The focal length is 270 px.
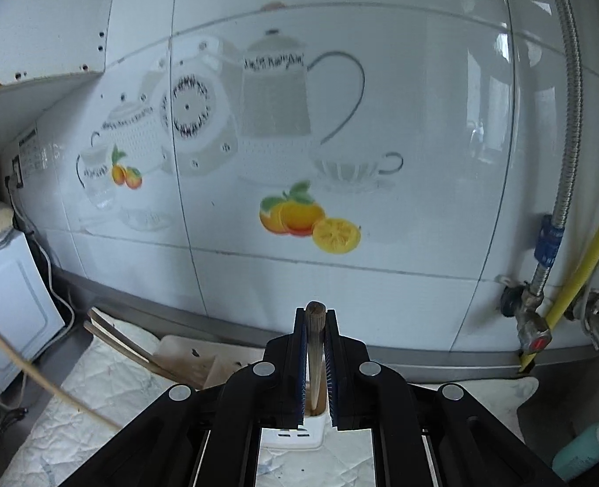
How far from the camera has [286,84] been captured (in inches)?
8.08

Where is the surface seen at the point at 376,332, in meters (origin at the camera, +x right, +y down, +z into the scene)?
(0.091, 0.105, 0.298)

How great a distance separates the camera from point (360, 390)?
0.071 metres

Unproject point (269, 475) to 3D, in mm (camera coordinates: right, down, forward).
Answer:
(-42, 288, 243)

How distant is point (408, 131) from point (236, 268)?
0.232 meters

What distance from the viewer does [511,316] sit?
228mm

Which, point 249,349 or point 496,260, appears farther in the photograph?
point 249,349

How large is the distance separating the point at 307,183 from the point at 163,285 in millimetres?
269

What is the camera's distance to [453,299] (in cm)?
25.3

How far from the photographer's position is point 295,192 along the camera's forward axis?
249 mm

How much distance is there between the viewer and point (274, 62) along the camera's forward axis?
19.8 centimetres

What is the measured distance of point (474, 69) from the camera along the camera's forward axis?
15.5 centimetres

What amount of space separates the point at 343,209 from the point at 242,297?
17.1cm

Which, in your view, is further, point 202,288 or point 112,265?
point 112,265

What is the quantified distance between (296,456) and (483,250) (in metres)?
0.331

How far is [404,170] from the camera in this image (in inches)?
8.40

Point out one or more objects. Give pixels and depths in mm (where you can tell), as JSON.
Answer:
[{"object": "tiled wall", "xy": [356, 127], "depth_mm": 208}, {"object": "teal bottle", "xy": [589, 445]}, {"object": "white appliance", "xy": [1, 307]}, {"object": "quilted white cloth", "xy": [106, 395], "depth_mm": 319}, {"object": "wooden spatula", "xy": [133, 355], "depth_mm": 218}]

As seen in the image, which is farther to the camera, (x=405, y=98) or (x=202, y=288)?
(x=202, y=288)
